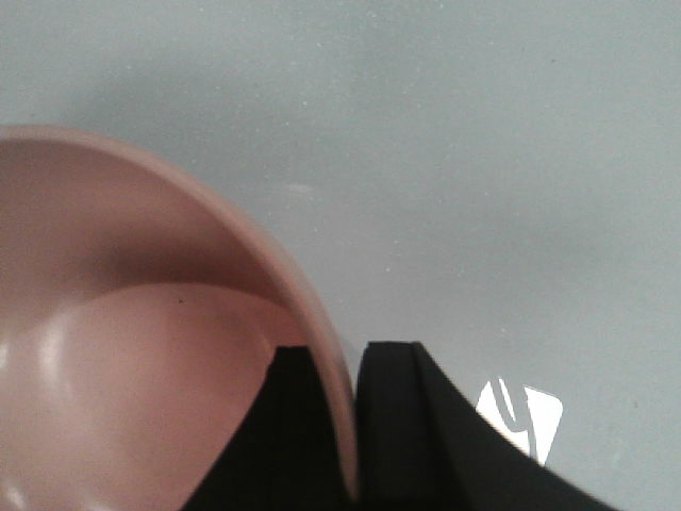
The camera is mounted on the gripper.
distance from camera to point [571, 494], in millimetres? 67 millimetres
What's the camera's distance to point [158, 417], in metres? 0.15 metres
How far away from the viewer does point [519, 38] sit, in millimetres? 171 millimetres
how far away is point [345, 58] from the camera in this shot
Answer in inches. 7 inches
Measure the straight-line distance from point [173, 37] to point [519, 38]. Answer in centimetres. 12 centimetres
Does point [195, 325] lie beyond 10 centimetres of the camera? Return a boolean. true
